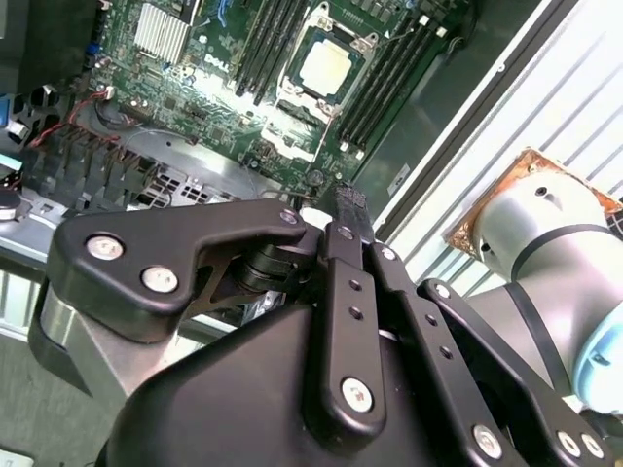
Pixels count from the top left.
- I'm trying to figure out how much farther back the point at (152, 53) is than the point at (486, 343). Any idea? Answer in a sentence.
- The point at (152, 53) sits deeper in the scene than the point at (486, 343), by 284 millimeters.
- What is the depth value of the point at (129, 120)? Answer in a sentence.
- The depth of the point at (129, 120) is 430 millimeters.
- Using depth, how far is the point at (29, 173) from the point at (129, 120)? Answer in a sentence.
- distance from the point at (29, 173) to the point at (129, 120) is roughly 114 millimeters
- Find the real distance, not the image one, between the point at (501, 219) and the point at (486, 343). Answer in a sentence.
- The point at (501, 219) and the point at (486, 343) sit about 406 millimeters from each other.
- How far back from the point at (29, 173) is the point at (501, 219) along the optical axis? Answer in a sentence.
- Depth-wise, the point at (501, 219) exceeds the point at (29, 173) by 81 millimeters.
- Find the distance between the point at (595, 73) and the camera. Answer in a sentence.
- The estimated depth of the point at (595, 73) from the camera is 415 millimeters.
